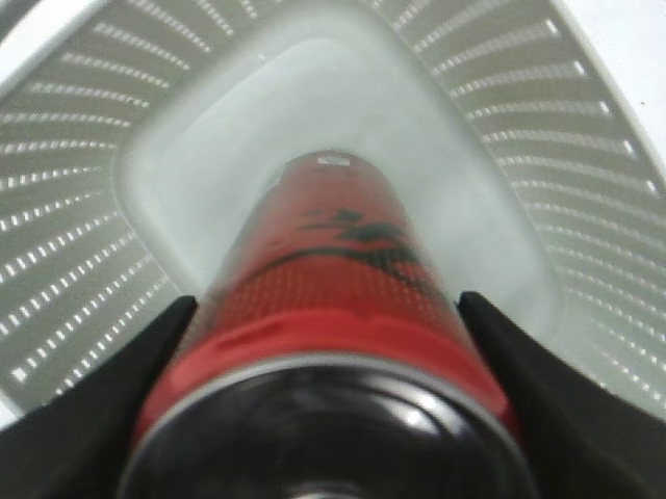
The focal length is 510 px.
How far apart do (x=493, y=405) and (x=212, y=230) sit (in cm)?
15.1

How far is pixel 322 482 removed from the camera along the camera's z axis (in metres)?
0.070

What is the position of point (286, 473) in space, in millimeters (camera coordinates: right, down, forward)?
(-7, 33, 70)

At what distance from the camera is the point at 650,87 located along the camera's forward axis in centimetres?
19.2

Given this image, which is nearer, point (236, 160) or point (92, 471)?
point (92, 471)

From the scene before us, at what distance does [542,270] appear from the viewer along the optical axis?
0.667ft

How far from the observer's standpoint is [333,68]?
18.5 cm

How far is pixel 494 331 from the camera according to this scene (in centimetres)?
9.8

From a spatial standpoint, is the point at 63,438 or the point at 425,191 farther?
the point at 425,191

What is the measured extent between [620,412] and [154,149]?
173 mm

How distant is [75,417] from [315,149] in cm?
13.6

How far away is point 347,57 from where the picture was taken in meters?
0.184

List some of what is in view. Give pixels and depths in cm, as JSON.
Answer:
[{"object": "cola", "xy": [328, 313], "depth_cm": 7.6}]

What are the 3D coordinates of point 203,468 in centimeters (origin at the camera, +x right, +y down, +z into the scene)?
(-1.8, 3.2, 7.0)

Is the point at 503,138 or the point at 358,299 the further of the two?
the point at 503,138

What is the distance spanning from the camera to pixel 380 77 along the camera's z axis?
0.186 meters

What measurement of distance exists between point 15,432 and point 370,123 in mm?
149

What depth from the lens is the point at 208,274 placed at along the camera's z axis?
21.0cm
